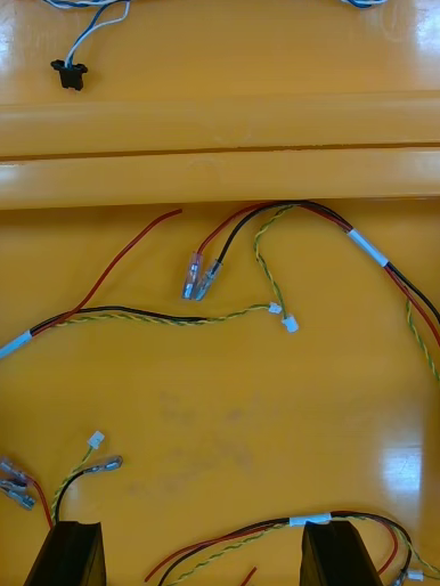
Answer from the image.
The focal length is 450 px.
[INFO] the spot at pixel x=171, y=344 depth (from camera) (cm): 22.7
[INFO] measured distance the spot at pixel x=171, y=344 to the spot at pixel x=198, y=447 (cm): 6.2
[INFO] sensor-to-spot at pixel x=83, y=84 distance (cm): 19.5
